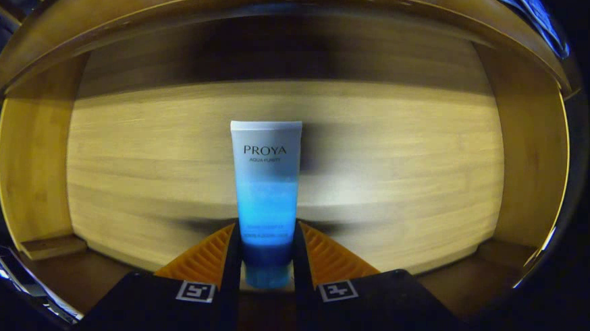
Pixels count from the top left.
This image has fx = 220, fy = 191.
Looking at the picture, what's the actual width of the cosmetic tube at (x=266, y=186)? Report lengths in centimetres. It's about 3.1 centimetres across.
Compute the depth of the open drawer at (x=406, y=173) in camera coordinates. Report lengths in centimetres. Looks like 12.6 centimetres.
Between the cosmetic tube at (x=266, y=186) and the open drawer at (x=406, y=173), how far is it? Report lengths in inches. It's about 3.7 inches.
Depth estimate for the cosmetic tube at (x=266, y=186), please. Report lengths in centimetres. The depth is 10.5 centimetres.
